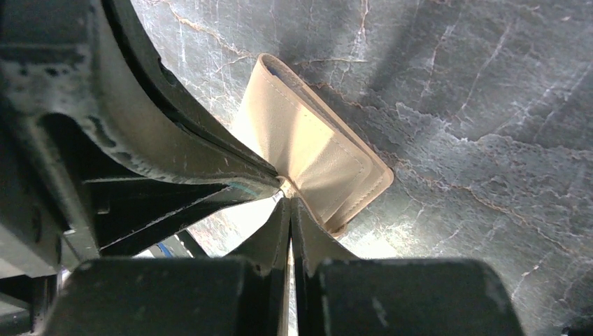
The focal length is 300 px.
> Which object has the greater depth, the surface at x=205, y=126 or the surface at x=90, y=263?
surface at x=205, y=126
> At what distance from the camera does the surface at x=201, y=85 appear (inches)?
7.6
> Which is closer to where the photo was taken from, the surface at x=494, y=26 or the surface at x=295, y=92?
surface at x=494, y=26
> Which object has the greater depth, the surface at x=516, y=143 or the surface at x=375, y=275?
surface at x=516, y=143
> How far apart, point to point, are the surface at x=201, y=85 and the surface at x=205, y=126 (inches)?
4.2
